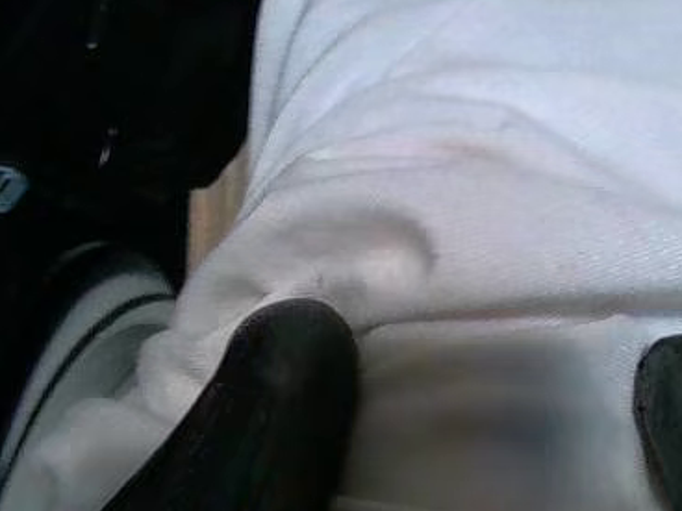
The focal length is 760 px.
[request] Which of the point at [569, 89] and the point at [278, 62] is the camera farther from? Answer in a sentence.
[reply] When the point at [569, 89] and the point at [278, 62] are compared by camera distance, the farther is the point at [278, 62].
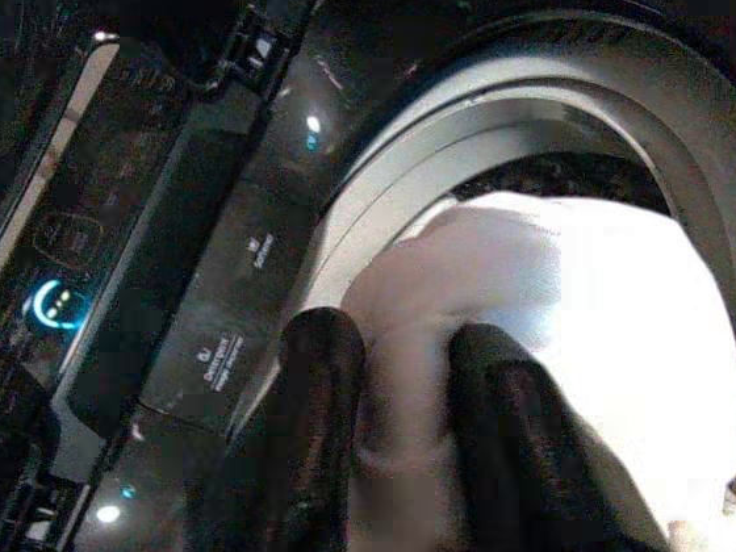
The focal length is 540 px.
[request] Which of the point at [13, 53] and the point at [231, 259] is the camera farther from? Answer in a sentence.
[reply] When the point at [13, 53] and the point at [231, 259] are compared by camera distance, the farther is the point at [231, 259].
